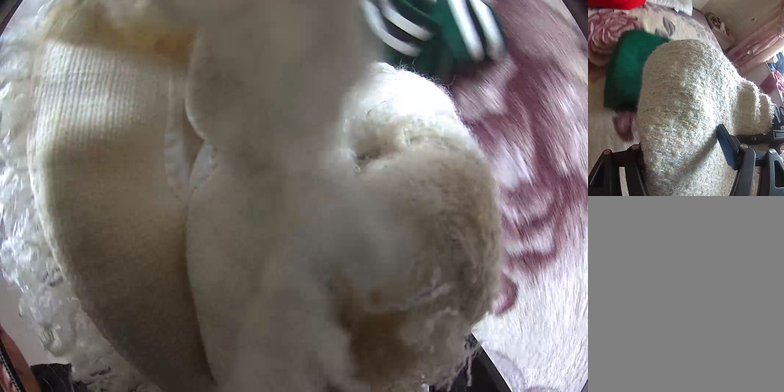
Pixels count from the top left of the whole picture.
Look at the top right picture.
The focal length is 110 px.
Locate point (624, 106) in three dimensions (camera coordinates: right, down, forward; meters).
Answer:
(-0.161, 0.022, 0.240)

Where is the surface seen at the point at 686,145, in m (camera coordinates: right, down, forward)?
(0.000, 0.037, 0.075)

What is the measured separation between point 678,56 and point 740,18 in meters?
1.70

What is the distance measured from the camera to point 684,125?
77 mm

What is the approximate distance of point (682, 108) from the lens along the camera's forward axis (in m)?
0.08

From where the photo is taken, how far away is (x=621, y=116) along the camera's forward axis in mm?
234

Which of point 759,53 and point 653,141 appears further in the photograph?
point 759,53

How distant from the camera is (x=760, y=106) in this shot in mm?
137

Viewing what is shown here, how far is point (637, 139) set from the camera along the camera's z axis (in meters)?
0.24

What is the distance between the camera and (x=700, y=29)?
0.72 m

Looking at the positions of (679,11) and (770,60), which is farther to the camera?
(770,60)

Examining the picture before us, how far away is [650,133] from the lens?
67 mm

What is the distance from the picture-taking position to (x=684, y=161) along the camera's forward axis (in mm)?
72

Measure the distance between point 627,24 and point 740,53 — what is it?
127.0 cm

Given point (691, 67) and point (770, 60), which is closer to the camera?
point (691, 67)

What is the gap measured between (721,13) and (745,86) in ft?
4.73

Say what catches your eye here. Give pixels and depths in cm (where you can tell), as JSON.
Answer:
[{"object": "thick cream knitted garment", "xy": [688, 105], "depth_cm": 7.9}, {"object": "pillow", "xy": [671, 1]}, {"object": "folded green garment", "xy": [626, 74], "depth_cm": 20.7}]

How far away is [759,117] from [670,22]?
0.69 m
